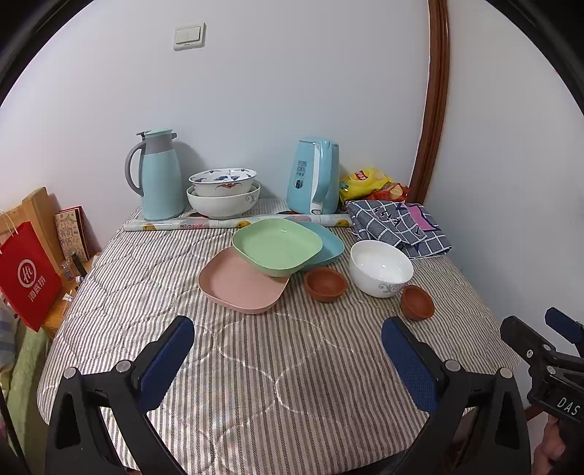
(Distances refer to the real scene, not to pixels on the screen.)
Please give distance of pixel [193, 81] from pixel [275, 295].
60.4cm
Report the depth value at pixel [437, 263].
47.6cm
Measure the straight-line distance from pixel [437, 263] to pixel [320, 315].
36.0cm
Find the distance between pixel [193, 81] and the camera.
44.4cm
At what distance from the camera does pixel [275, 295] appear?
35.0cm
